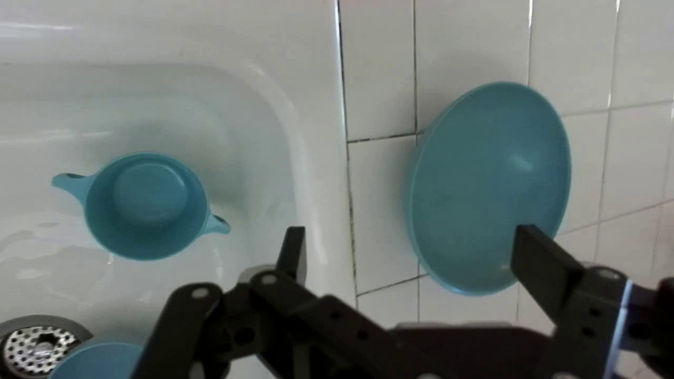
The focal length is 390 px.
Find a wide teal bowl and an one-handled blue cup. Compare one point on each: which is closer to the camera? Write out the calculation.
Wide teal bowl: at (490, 171), depth ≈ 29.7 cm
One-handled blue cup: at (144, 200), depth ≈ 38.4 cm
Depths: 29.7 < 38.4
Closer to the camera: wide teal bowl
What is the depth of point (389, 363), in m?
0.074
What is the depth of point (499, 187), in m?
0.301
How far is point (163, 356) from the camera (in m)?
0.085
